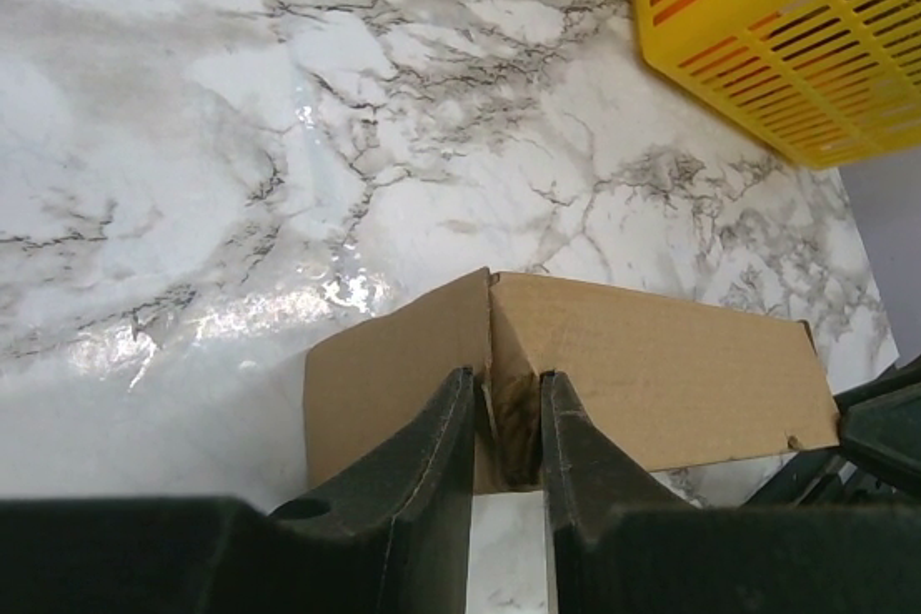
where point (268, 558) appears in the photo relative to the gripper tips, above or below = below
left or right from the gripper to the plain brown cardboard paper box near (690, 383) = right
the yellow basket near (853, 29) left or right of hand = right
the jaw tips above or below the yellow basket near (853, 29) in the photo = below
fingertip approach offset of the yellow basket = 0.278 meters
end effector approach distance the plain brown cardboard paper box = 0.026 meters
